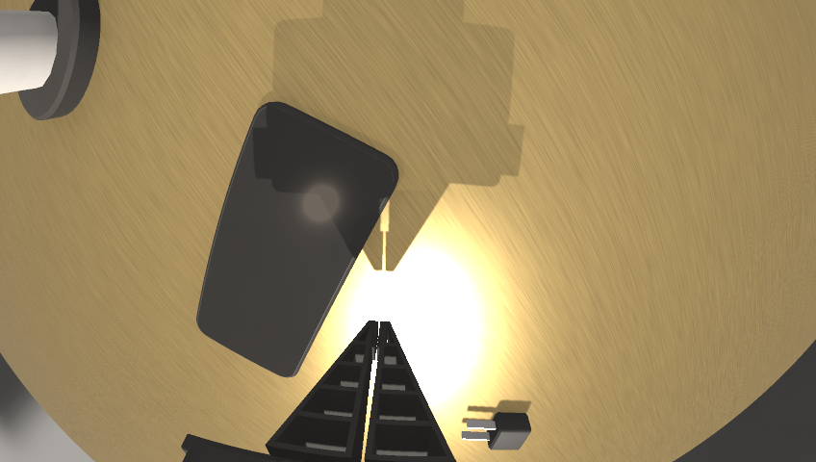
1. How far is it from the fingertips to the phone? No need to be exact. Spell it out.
Six centimetres
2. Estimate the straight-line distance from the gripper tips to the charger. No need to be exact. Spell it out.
Eleven centimetres
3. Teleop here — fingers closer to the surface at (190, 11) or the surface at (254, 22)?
The surface at (254, 22)
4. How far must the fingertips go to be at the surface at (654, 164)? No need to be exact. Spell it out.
Fifteen centimetres
